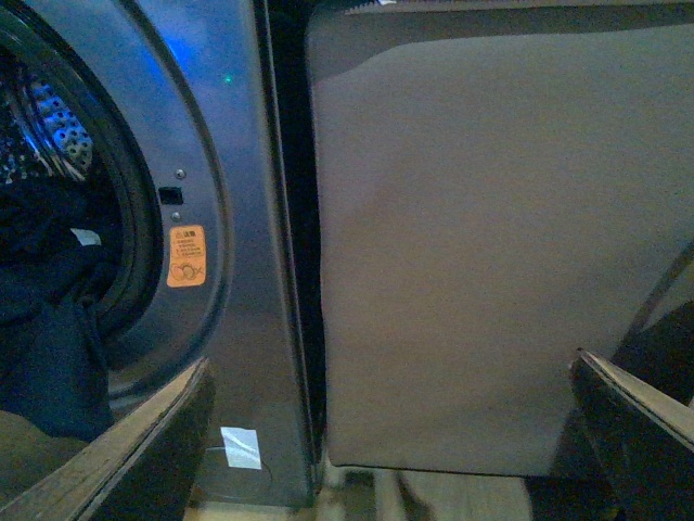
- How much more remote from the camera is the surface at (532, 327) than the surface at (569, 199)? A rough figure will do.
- The surface at (532, 327) is 7 cm farther back.
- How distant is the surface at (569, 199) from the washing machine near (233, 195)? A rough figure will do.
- 26 cm
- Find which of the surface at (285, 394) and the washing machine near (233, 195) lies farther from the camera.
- Probably the surface at (285, 394).
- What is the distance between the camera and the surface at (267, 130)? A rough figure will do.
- I'd estimate 31 cm.
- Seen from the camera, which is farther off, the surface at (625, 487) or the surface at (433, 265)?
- The surface at (433, 265), I'd say.
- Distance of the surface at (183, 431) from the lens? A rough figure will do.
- Approximately 8 cm.
